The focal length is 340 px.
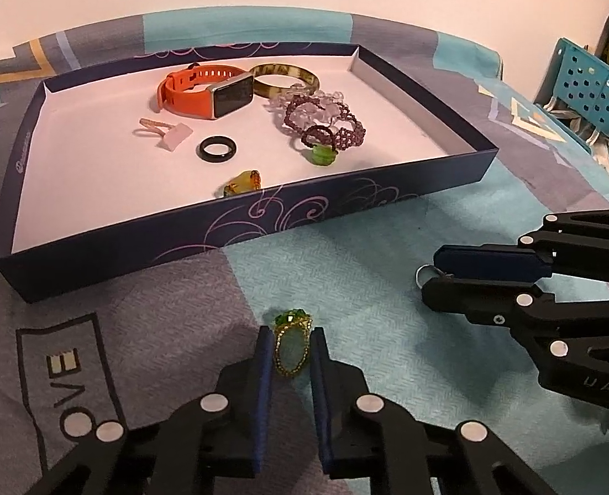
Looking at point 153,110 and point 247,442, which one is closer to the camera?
point 247,442

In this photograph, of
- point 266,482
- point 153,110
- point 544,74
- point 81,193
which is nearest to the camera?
point 266,482

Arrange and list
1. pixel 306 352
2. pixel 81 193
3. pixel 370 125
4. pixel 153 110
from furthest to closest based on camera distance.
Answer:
pixel 370 125 → pixel 153 110 → pixel 81 193 → pixel 306 352

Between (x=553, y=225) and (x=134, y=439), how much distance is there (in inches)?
7.81

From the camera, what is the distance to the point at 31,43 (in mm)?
208

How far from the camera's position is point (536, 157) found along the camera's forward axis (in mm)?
296

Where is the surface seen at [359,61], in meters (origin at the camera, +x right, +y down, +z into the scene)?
(0.058, -0.189, 0.306)

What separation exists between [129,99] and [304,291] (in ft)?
0.66

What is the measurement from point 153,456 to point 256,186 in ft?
0.43

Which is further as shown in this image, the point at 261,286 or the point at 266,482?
the point at 261,286

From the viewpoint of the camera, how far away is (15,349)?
98 millimetres

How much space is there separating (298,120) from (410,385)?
6.91 inches

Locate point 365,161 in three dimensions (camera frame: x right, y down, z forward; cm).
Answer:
(4.0, -5.6, 21.5)

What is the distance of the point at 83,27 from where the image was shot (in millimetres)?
233

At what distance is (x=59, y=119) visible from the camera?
19.4 cm

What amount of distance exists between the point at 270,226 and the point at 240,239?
1.5 cm

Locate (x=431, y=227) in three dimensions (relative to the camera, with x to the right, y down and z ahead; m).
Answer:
(0.074, -0.012, 0.188)

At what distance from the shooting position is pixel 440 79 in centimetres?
36.4

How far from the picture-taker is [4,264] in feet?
0.30

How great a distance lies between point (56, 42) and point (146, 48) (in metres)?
0.10

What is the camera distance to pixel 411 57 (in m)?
0.44

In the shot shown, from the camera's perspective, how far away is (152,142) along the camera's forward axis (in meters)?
0.19
